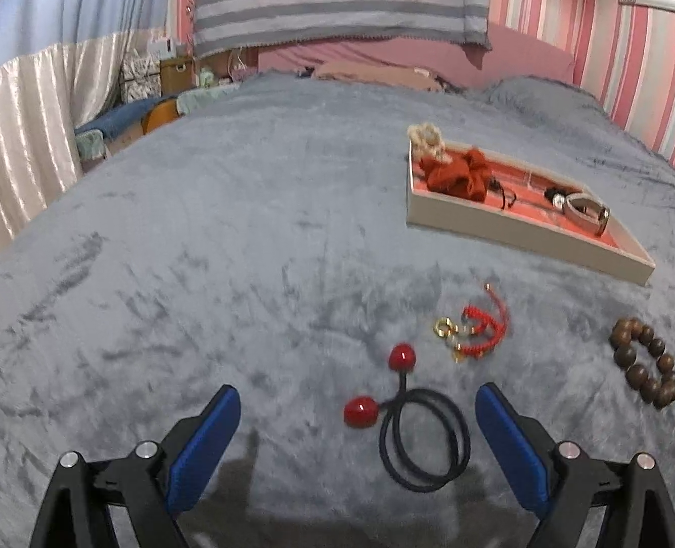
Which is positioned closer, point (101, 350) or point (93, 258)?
point (101, 350)

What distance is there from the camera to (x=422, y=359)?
0.17 meters

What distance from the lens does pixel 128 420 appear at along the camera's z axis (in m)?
0.13

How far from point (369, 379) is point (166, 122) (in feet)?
6.22

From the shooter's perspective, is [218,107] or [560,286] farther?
[218,107]

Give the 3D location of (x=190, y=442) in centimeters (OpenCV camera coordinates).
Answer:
(-4.4, 4.8, 7.4)

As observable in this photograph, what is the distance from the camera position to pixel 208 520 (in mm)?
99

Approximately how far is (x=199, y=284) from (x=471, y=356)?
0.634 ft

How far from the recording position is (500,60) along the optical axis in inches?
53.39

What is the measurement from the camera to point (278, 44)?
145.0 centimetres

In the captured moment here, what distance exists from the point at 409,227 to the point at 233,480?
247 millimetres

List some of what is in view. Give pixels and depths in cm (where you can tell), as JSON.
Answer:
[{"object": "brown wooden bead bracelet", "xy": [646, 362]}, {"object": "white jewelry tray", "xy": [521, 228], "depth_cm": 25.7}, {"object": "striped cloth", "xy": [340, 6]}]

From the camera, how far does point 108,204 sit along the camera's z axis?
0.32m

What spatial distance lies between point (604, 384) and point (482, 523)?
0.452ft

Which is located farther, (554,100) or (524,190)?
(554,100)

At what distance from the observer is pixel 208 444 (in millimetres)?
81

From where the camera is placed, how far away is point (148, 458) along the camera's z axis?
61 mm

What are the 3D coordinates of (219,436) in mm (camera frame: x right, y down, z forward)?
(-41, 54, 90)
